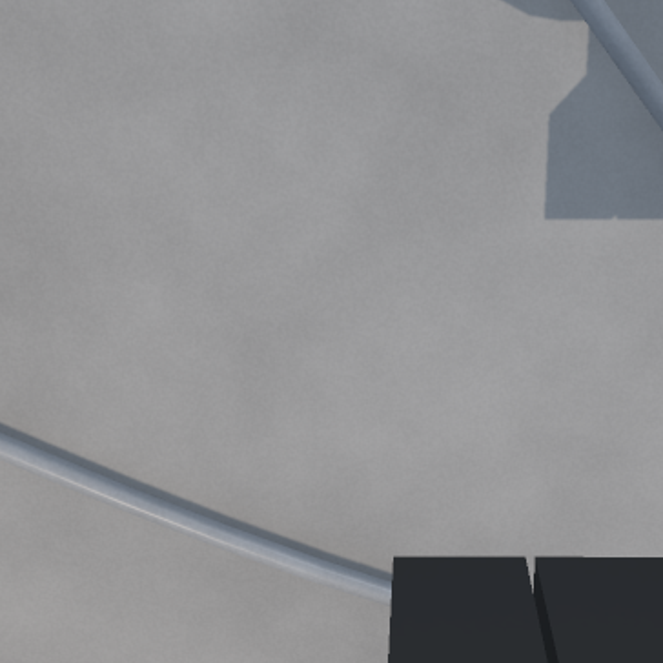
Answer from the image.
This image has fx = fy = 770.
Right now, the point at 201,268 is 0.104 meters from the gripper tips.
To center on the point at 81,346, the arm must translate left.
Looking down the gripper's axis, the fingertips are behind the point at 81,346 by 0.089 meters.
